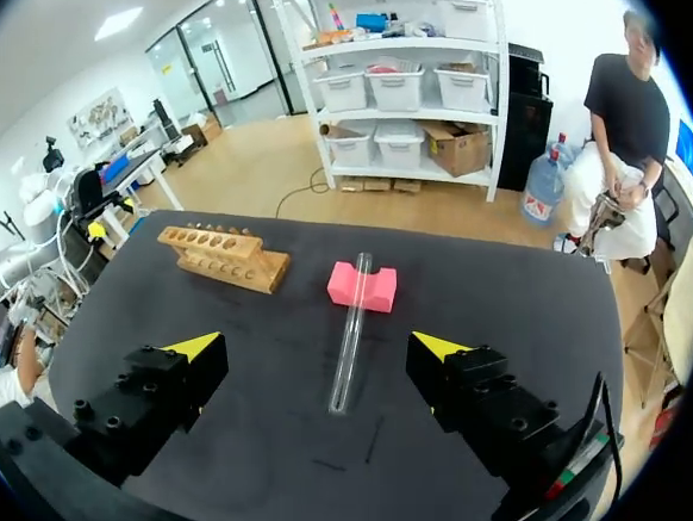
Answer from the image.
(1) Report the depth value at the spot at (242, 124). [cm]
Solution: Close to 350 cm.
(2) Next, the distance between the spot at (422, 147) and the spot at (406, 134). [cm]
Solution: Close to 24 cm.
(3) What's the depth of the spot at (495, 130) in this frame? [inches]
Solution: 48 in.
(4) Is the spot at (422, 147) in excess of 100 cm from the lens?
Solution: Yes
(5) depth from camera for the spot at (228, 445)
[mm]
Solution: Roughly 221 mm from the viewpoint.
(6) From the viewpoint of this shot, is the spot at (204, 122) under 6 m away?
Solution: Yes
